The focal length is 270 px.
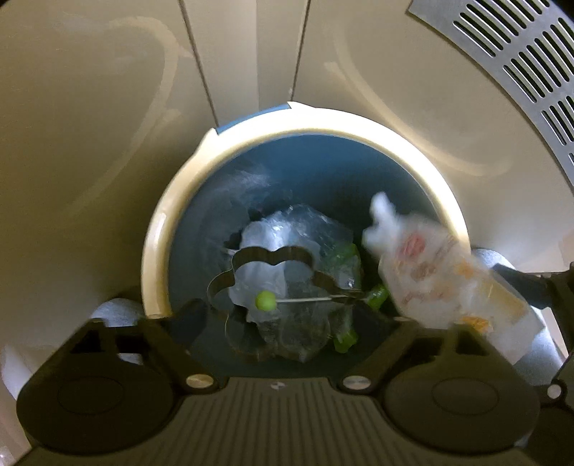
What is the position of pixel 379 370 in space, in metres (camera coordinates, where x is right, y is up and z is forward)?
(0.027, -0.037, 0.064)

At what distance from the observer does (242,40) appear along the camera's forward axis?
0.179 m

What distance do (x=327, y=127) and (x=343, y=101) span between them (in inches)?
1.74

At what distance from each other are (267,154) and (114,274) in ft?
0.636

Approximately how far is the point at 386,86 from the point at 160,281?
23.8cm

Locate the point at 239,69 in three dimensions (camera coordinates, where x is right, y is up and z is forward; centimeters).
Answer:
(-3.9, 15.9, 21.1)

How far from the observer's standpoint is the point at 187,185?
0.198 meters

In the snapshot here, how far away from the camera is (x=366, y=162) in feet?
0.786

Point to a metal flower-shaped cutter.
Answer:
(266, 272)

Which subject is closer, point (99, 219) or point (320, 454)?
point (320, 454)

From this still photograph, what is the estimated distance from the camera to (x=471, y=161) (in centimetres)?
17.7

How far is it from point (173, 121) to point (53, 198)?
10.9 centimetres

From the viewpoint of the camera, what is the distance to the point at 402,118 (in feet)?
0.636

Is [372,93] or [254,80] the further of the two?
[254,80]

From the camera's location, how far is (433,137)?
0.188m

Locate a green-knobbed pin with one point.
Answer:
[266, 300]

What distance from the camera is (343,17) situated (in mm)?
131

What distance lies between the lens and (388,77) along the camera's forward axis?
162 mm

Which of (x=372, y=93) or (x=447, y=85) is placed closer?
(x=447, y=85)
